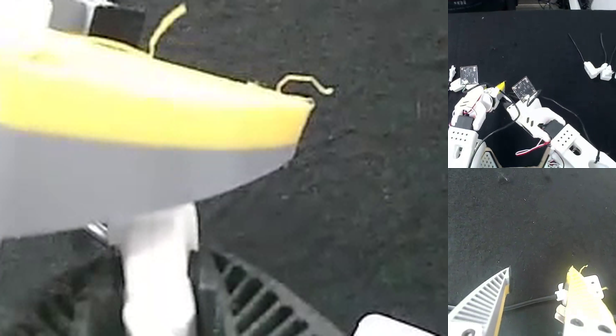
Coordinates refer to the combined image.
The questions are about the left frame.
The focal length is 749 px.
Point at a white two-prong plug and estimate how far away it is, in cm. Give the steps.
Position in the image: (160, 318)
Edges: (126, 330), (195, 330)
Span in pixels = 195 - 126 = 69 px
Real span: about 1.1 cm
Distance = focal length * real span / span in pixels = 749 * 1.1 / 69 = 11.9 cm
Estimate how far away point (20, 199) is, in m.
0.102
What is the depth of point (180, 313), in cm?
11.7
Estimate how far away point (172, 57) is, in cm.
26.1
